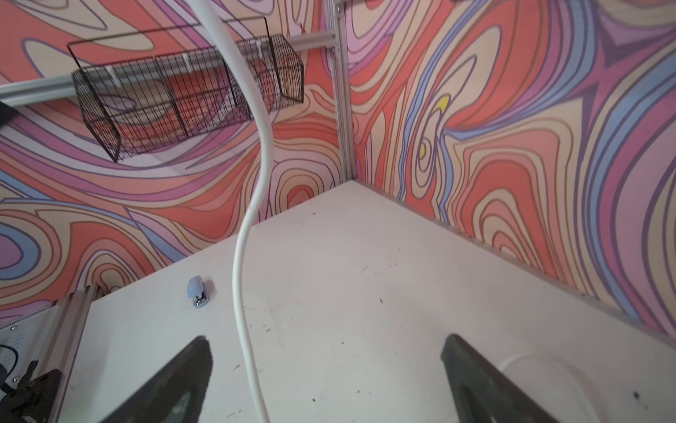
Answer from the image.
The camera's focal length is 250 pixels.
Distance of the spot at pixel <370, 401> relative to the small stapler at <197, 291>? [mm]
I get 340 millimetres.
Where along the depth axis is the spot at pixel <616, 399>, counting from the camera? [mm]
The depth is 295 millimetres.
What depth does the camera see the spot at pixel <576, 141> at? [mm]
It's 374 millimetres away.
